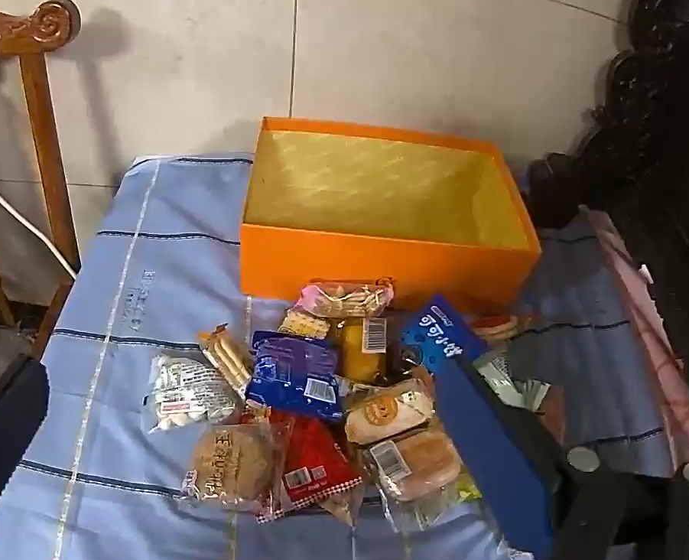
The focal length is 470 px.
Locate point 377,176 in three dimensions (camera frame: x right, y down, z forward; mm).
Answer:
(51, -149, 679)

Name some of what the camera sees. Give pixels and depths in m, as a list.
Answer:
- open orange box (383, 262): 0.500 m
- tiled wall (323, 16): 0.548 m

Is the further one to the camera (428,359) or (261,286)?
(261,286)

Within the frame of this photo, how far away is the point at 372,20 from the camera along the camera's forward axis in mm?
555

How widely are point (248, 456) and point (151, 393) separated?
0.128 meters

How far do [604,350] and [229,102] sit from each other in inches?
25.08

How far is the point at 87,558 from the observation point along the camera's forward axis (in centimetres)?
32.4

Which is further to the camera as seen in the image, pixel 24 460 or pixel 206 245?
pixel 206 245

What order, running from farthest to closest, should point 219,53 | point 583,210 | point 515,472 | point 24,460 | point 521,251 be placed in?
point 583,210, point 219,53, point 521,251, point 24,460, point 515,472

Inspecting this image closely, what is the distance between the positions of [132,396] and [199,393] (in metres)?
0.081

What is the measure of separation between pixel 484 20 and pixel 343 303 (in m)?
0.425

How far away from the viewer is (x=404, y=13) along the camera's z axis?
1.798ft

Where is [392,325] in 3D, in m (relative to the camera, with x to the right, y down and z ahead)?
(0.055, 0.051, 0.527)

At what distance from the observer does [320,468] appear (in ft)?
1.290

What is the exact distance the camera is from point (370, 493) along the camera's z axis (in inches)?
16.52

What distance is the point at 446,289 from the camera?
536mm

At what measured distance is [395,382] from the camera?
0.471 meters

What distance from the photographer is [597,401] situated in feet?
1.689
